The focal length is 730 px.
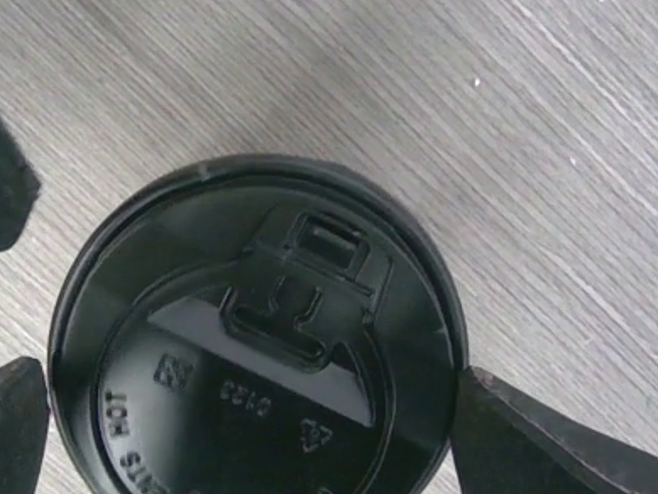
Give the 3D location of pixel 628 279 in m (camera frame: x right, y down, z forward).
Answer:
(0.108, 0.013, 0.277)

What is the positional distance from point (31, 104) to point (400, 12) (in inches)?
5.15

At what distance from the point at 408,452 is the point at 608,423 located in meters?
0.165

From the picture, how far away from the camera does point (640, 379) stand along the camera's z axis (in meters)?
0.282

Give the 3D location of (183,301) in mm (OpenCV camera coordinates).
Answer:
(-29, 11, 141)

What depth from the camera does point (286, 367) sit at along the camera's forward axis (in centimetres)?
14.3

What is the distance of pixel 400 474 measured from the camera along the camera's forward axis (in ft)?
0.478

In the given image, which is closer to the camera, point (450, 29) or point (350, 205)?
point (350, 205)

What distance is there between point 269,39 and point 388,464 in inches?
6.35

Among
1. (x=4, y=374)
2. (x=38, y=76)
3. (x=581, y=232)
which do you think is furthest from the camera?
(x=581, y=232)

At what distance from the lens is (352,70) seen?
10.18 inches

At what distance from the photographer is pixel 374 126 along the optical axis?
0.858ft

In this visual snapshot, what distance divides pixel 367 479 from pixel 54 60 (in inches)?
7.19

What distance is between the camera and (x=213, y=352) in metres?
0.142

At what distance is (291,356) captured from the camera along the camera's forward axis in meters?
0.143

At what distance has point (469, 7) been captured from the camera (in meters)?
0.260

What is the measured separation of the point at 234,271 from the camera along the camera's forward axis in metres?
0.141

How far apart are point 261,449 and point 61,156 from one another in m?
0.153

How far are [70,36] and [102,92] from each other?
21 mm

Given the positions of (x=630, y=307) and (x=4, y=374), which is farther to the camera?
(x=630, y=307)

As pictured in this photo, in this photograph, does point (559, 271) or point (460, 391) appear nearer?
point (460, 391)

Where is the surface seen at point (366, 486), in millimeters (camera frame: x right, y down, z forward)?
(7, 48, 145)

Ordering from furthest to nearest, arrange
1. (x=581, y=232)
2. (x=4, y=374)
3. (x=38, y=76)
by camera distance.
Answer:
(x=581, y=232) > (x=38, y=76) > (x=4, y=374)
